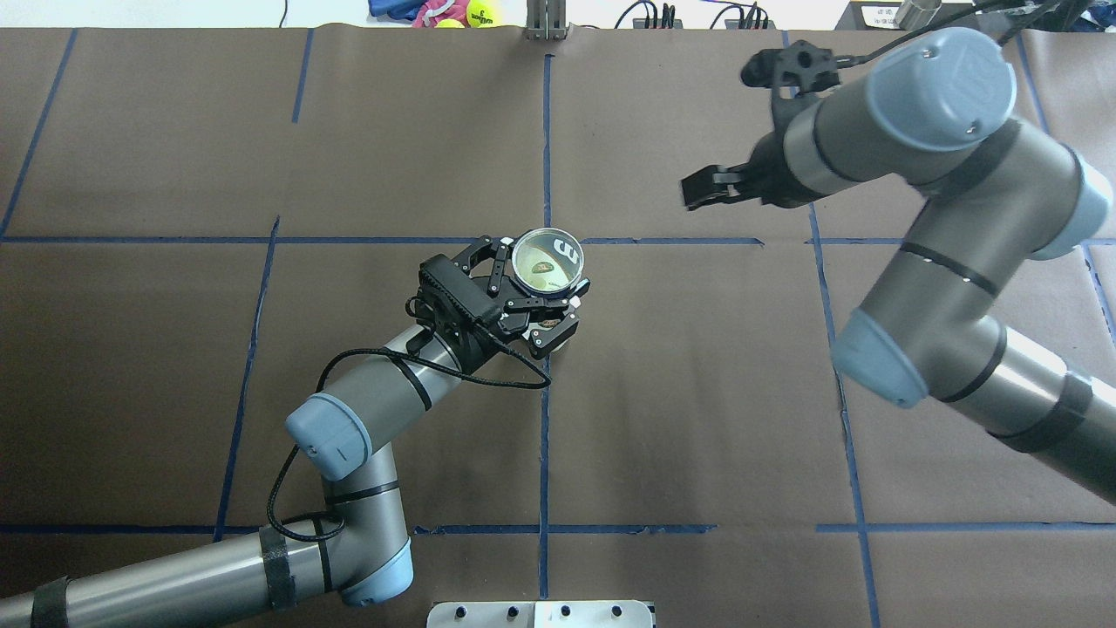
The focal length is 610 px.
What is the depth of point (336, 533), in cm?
59.7
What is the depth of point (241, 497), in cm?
76.4
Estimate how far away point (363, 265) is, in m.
0.883
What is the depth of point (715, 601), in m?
0.731
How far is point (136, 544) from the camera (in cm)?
74.0
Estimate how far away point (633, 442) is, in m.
0.794
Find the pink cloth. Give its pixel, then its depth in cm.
(459, 11), 114.8 cm
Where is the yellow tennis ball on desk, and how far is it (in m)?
(480, 13), 1.119 m
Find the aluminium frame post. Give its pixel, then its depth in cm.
(546, 21), 99.4 cm
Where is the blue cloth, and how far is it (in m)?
(409, 9), 1.175 m
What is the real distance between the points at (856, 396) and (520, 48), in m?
0.753
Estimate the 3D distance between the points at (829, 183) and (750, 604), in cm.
51.0
